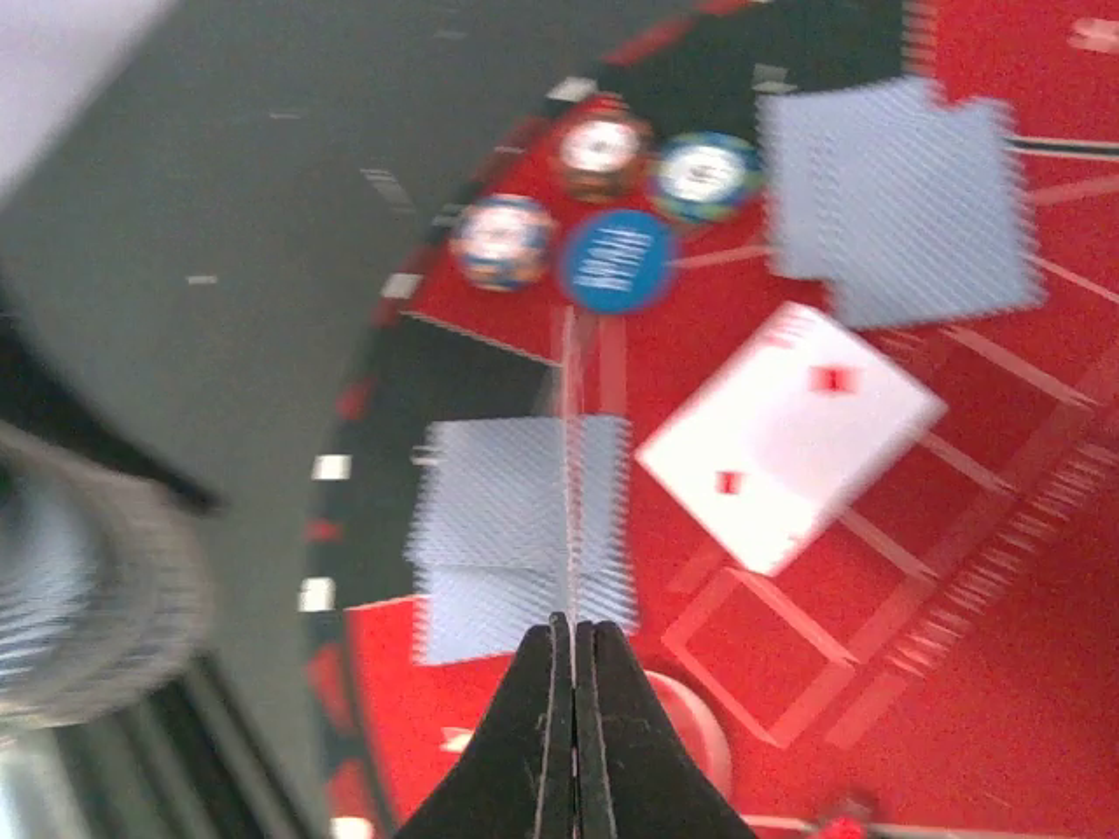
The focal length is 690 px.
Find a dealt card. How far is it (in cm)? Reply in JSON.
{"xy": [810, 411], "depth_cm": 24.4}
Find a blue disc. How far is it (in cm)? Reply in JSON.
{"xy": [619, 257], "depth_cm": 29.2}
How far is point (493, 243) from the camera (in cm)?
30.7
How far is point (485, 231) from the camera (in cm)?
31.0
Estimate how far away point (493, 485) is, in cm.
28.2
